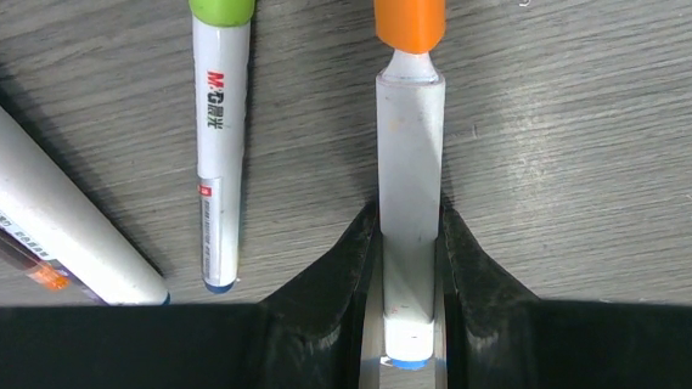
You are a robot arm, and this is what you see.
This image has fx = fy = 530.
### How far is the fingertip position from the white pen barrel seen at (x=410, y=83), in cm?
6.4 centimeters

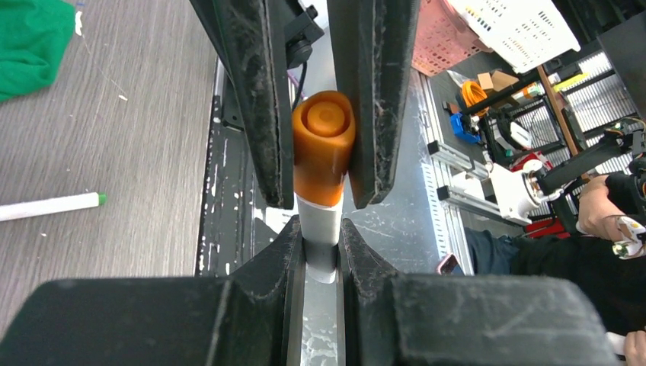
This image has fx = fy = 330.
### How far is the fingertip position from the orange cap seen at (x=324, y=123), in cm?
9.3 centimeters

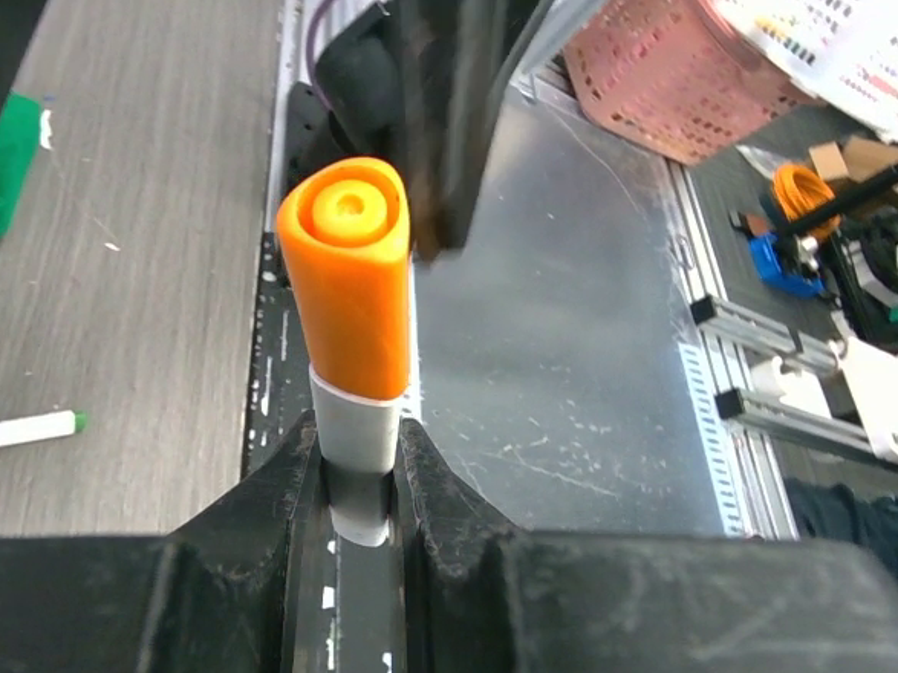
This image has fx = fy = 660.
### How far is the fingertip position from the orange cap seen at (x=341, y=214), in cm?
9.6 centimeters

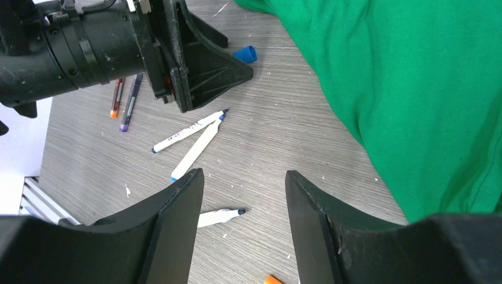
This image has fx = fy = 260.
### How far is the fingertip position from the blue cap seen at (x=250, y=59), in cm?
17.0 centimeters

